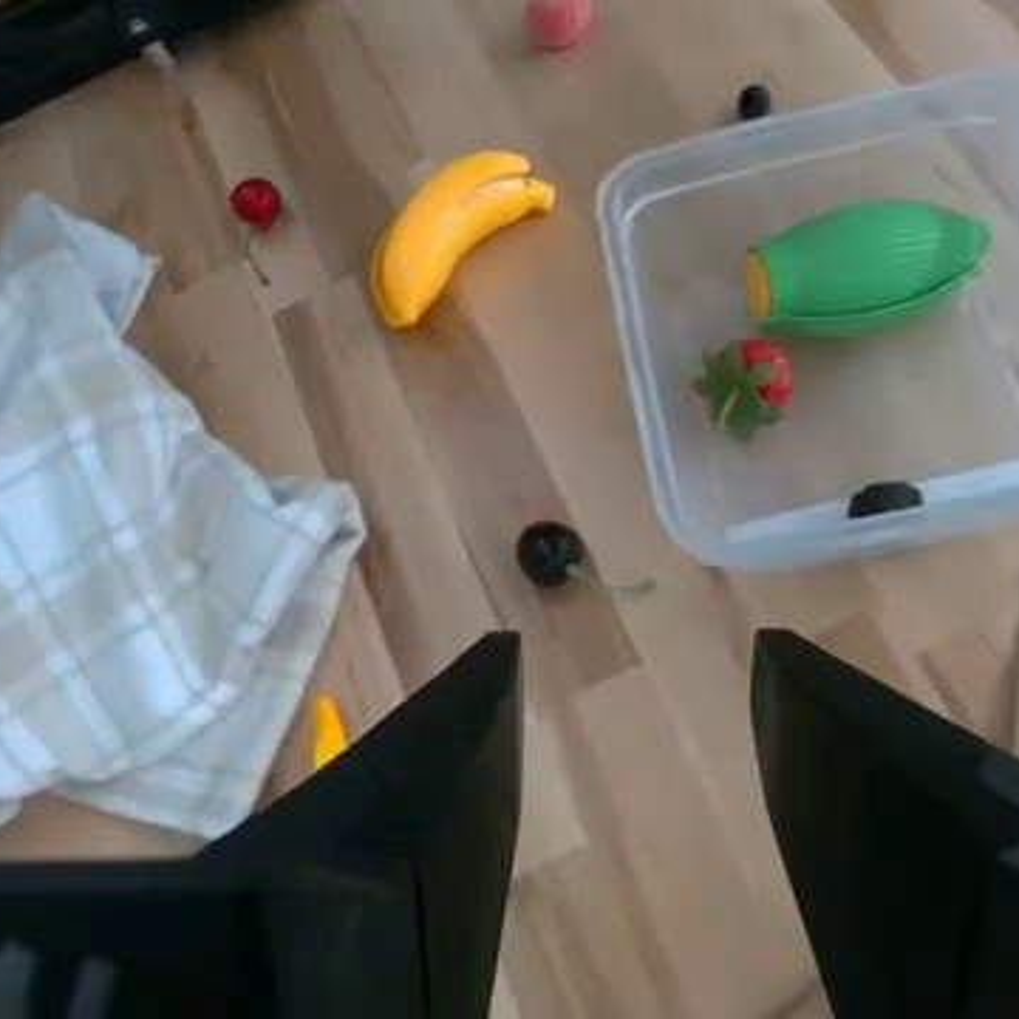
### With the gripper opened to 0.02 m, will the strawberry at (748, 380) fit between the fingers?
no

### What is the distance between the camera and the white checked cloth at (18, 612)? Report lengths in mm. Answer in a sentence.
From where the picture was taken, the white checked cloth at (18, 612) is about 335 mm away.

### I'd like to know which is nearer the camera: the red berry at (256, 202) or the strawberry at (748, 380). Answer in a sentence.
Checking the red berry at (256, 202) against the strawberry at (748, 380), the one with less depth is the strawberry.

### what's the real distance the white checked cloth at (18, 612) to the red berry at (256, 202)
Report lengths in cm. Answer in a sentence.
The Euclidean distance from the white checked cloth at (18, 612) to the red berry at (256, 202) measures 22 cm.

